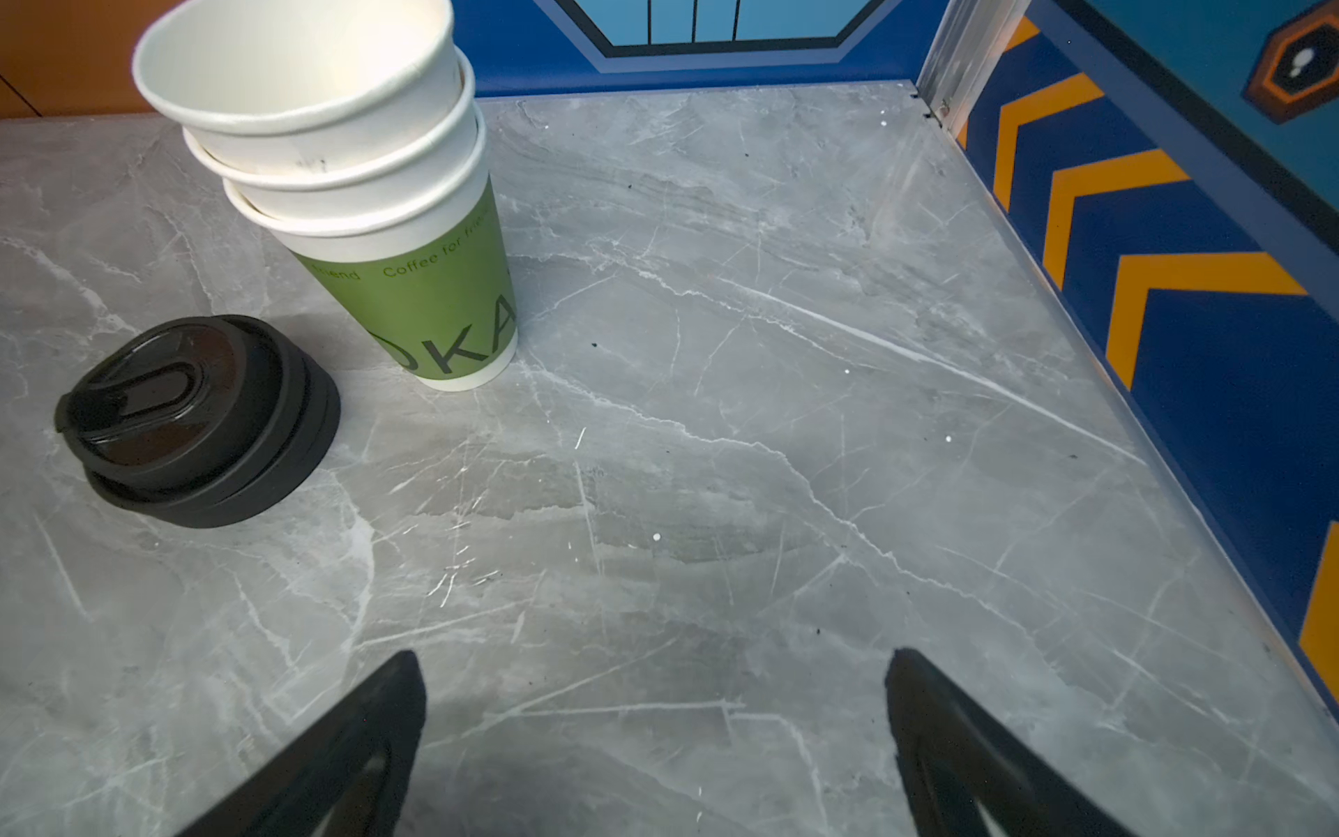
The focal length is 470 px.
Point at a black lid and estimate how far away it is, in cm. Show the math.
Position in the image: (192, 420)
Endpoints: (142, 334), (266, 507)
Apparent size = √((266 − 142)² + (507 − 334)²) = 213 px
Real size ≈ 8.9 cm
Depth = focal length × real size ÷ apparent size = 470 × 8.9 ÷ 213 = 19.6 cm
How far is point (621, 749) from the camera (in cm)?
17.3
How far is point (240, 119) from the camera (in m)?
0.12
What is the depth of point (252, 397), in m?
0.20
